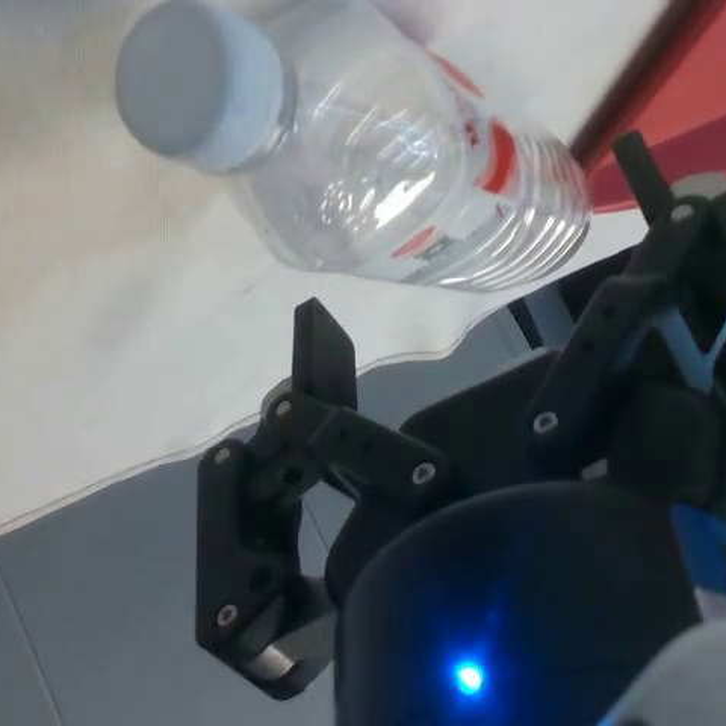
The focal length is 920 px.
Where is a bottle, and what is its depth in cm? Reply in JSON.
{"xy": [371, 165], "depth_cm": 22.0}
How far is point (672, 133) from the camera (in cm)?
50.5
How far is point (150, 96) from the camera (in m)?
0.19
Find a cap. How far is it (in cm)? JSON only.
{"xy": [198, 71], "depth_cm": 18.1}
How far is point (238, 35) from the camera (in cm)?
18.1
